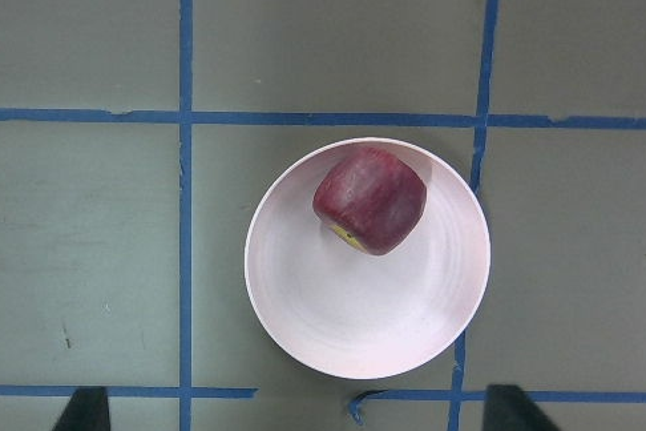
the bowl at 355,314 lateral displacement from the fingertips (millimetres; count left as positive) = -69
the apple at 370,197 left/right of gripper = right
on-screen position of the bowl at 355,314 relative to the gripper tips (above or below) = above
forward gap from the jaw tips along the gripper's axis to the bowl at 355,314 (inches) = 14.0
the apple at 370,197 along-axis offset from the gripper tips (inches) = 11.4
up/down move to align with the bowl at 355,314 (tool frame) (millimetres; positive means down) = 89
